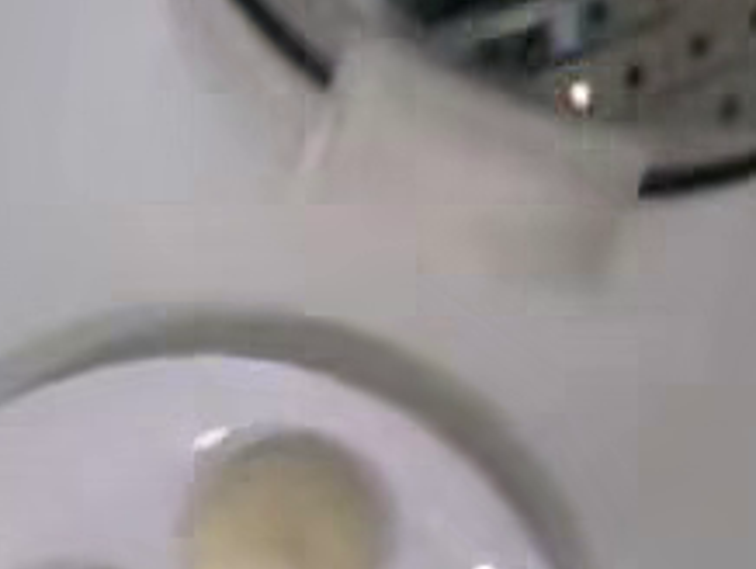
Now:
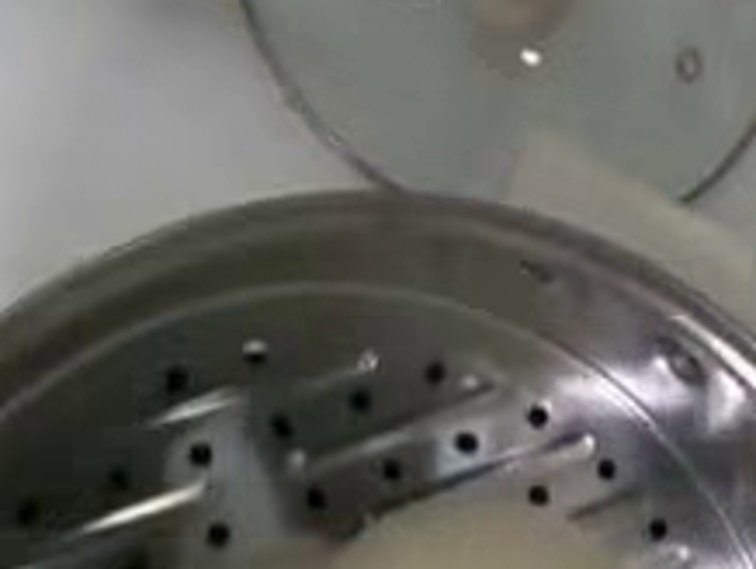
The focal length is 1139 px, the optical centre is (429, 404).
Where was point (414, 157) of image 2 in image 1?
out of view
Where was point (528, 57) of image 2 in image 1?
out of view
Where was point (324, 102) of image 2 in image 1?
out of view
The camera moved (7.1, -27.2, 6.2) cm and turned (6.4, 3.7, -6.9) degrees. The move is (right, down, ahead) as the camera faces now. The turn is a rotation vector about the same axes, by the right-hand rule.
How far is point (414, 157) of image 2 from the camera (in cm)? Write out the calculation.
Same point in image 1: out of view, so can't triangulate
Depth by eye ~ 50.6 cm
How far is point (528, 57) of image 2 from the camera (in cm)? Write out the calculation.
Same point in image 1: out of view, so can't triangulate
Depth by eye ~ 52.5 cm
